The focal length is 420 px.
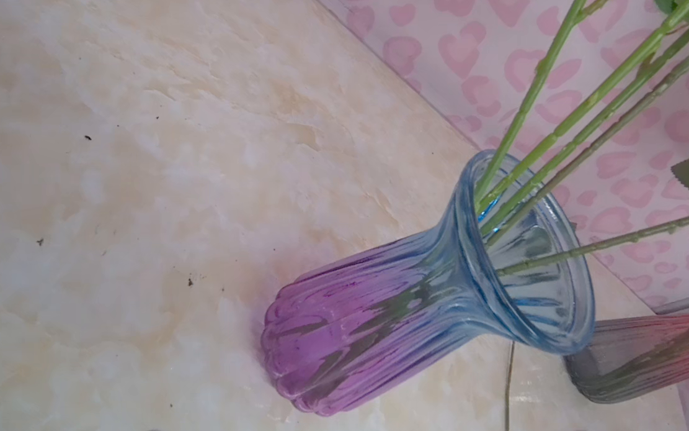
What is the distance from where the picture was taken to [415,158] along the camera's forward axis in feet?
1.857

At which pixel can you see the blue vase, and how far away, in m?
(364, 338), 0.253 m

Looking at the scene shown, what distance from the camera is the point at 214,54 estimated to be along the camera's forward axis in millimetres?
432

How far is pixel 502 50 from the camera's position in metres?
0.600

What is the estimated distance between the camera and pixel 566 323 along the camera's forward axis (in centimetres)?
19.8

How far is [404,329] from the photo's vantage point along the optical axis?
0.771 feet

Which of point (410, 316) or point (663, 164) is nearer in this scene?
point (410, 316)

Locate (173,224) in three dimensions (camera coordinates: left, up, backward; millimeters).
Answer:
(133, -7, -335)

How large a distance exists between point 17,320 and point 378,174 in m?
0.359

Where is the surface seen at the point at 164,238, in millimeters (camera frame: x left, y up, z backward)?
(137, -17, -326)

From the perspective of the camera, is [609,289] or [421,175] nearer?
[421,175]

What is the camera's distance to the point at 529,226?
0.236 m

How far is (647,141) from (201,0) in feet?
2.196

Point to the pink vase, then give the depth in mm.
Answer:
(686, 347), 476 mm

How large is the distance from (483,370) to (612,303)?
0.440m

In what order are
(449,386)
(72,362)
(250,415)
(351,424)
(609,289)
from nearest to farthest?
(72,362) → (250,415) → (351,424) → (449,386) → (609,289)

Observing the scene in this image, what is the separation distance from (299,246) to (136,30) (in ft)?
0.776

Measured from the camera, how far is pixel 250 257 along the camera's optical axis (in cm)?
36.2

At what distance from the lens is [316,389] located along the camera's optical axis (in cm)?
29.1
